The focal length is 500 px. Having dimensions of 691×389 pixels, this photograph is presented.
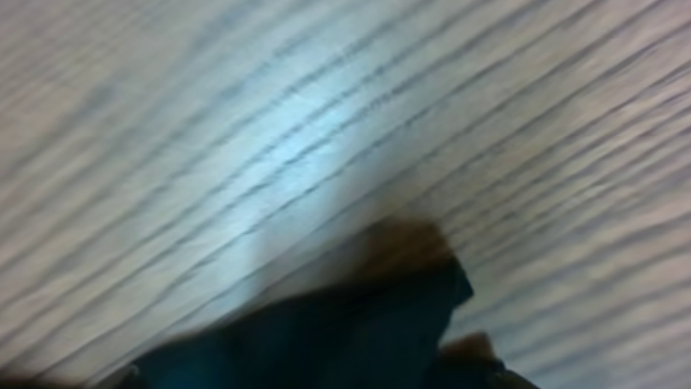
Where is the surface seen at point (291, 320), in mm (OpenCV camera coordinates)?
(-18, 42, 163)

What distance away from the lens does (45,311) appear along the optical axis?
168 millimetres

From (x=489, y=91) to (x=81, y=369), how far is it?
0.17 metres

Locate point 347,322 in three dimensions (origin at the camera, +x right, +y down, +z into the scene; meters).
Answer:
(0.000, 0.042, 0.161)

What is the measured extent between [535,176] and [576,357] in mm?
60

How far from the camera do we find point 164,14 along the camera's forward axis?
161mm

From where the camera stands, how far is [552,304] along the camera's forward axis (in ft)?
0.53

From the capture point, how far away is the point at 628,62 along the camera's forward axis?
15.7 centimetres

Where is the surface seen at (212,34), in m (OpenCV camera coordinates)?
(-0.044, -0.052, 0.161)

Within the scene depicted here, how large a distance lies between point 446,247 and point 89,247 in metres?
0.12

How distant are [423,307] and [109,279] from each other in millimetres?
107

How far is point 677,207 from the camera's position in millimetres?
158

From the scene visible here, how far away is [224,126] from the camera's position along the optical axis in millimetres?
162

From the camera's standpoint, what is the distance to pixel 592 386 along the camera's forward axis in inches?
6.37

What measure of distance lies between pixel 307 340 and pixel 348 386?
2.0 centimetres

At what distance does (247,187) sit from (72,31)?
7.9cm

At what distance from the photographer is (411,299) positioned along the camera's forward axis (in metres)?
0.16

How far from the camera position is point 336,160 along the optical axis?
16.2 centimetres
